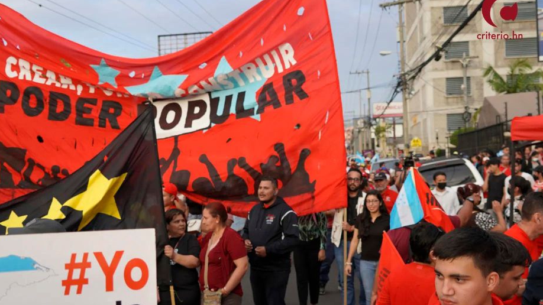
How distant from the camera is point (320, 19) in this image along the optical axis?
6.42 metres

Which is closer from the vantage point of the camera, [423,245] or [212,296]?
[423,245]

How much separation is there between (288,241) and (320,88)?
5.19ft

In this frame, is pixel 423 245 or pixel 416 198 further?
pixel 416 198

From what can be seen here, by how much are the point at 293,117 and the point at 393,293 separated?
109 inches

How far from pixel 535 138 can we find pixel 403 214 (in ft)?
6.56

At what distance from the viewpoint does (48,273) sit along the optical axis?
11.2 ft

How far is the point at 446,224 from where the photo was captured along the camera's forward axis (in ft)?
18.1

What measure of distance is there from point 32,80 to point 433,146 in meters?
50.3

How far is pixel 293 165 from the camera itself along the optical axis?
6.36 metres

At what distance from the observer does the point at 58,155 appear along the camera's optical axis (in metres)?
6.49

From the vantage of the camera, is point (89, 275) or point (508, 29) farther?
point (508, 29)

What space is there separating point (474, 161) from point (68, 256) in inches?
691

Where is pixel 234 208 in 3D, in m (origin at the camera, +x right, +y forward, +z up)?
(-0.39, 6.55, -0.59)

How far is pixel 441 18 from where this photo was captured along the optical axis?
29.7 meters

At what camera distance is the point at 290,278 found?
33.7 feet

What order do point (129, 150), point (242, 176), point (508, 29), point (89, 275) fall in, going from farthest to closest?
point (508, 29), point (242, 176), point (129, 150), point (89, 275)

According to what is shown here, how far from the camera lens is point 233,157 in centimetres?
643

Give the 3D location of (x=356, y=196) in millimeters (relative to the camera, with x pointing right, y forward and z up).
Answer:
(1129, 8147, -582)

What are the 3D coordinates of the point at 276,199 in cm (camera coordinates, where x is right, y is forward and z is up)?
(5, 622, -47)

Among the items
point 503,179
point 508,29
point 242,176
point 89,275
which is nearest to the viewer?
point 89,275

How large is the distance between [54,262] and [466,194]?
4800mm

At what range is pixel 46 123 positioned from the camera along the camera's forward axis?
6.53 meters
